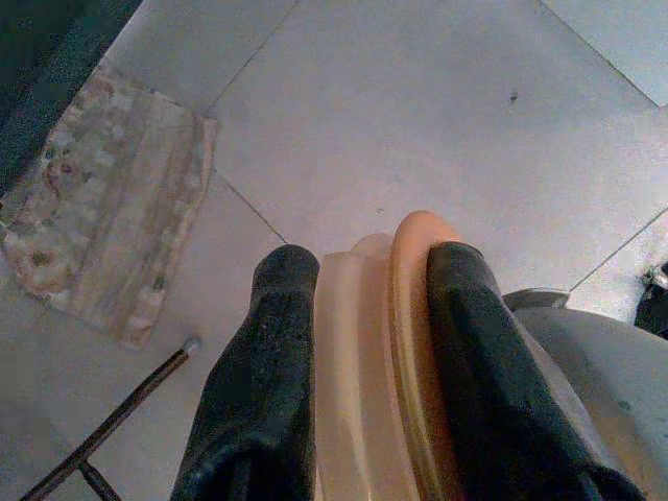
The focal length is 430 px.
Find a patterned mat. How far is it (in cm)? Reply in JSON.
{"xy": [105, 220], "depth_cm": 66.7}
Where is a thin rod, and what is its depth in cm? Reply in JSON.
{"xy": [116, 419], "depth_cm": 61.3}
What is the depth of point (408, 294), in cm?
7.8
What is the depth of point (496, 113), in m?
0.59
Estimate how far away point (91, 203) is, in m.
0.67
